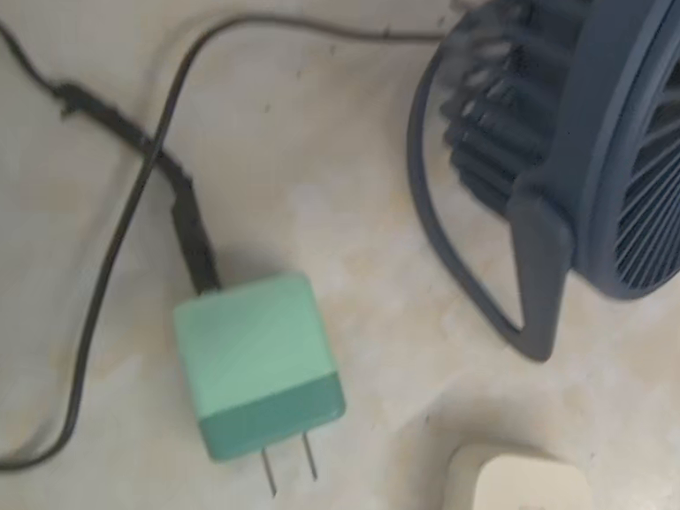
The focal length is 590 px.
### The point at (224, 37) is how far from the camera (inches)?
About 8.8 in

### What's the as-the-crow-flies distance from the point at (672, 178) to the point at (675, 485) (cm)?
About 15.2 cm

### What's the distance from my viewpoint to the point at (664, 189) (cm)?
About 13.6 cm

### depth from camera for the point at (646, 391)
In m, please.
About 0.228 m

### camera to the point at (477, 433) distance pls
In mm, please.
About 218 mm

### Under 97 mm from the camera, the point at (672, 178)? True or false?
False

